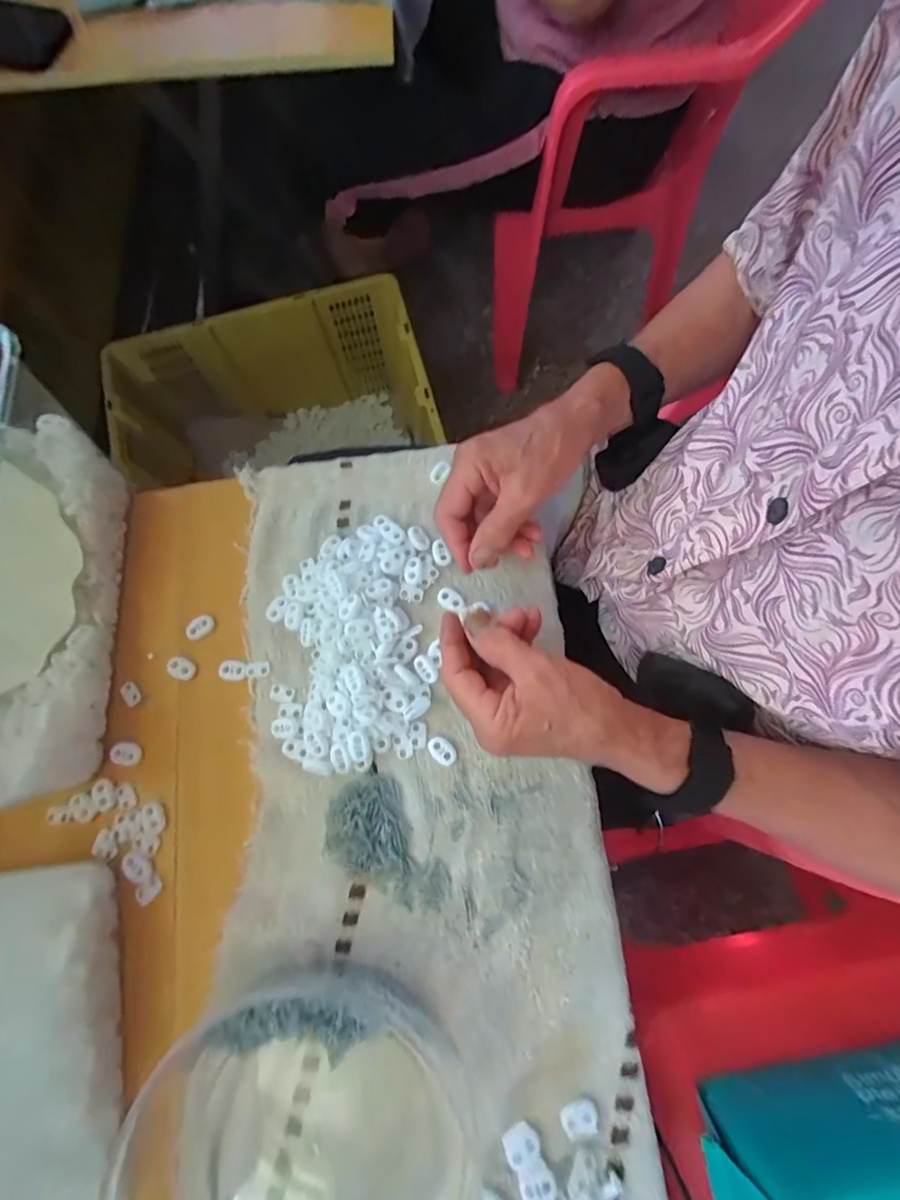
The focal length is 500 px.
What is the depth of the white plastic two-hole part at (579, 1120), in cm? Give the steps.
Edge pixels: (579, 1098), (579, 1141)
Physical size ≈ 2.6 cm
Size in the image = 1141 - 1098 = 43 px
Depth = focal length × physical size / size in the image = 500 × 2.6 / 43 = 30.2 cm
